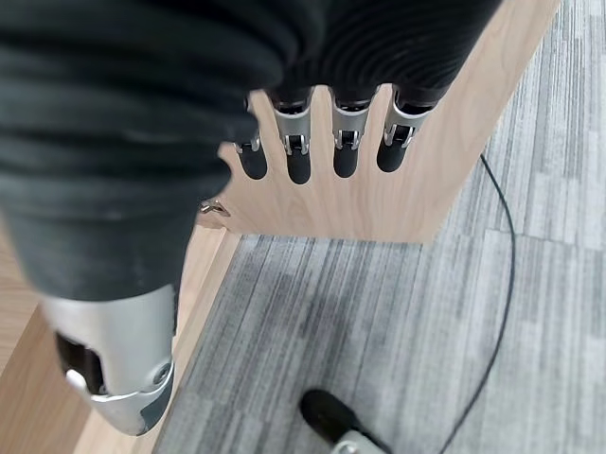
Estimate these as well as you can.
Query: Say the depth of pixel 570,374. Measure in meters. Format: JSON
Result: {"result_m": 0.509}
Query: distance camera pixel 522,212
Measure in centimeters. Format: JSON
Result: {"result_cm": 61.2}
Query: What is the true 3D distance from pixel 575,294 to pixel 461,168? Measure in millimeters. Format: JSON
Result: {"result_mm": 426}
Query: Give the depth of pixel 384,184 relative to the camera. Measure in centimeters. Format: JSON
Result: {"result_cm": 40.2}
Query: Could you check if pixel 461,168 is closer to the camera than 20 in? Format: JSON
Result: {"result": true}
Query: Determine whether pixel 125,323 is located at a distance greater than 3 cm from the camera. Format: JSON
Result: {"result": true}
